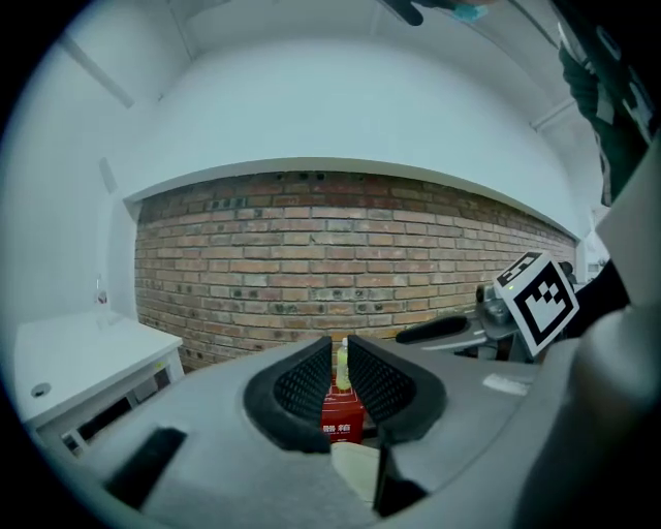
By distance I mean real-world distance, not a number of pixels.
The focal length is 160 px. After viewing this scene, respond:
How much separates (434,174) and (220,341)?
123.1cm

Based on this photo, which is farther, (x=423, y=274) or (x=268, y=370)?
(x=423, y=274)

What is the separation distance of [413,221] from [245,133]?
0.834 metres

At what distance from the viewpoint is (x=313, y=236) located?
0.636 metres

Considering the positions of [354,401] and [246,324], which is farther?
[246,324]

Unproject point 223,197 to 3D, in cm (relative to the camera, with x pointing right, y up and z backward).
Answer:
(-52.3, 30.2, -61.8)

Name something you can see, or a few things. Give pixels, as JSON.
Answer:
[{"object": "bin", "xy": [356, 471]}]

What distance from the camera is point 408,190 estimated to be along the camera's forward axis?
66.6 cm

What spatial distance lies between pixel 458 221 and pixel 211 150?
1224 mm

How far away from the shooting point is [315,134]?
19.81 inches

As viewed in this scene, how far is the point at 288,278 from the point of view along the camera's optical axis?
62.4cm

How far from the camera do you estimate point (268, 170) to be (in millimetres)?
573

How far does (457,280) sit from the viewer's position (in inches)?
26.15

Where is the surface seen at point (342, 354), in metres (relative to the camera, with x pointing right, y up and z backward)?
(0.031, -0.341, -0.516)

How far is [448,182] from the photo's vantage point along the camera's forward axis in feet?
1.937

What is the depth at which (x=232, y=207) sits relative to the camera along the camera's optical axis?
2.034 feet

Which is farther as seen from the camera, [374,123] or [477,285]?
[477,285]

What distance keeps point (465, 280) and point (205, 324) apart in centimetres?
132.1
